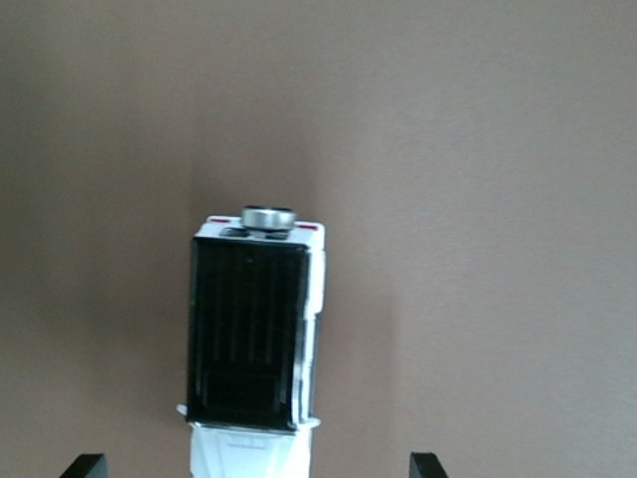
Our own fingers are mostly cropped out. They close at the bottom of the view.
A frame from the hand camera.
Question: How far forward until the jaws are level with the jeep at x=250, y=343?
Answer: 8 millimetres.

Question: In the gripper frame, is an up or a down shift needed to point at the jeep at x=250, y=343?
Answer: Up.

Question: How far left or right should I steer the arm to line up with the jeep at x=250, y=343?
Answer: Left: 3 millimetres.

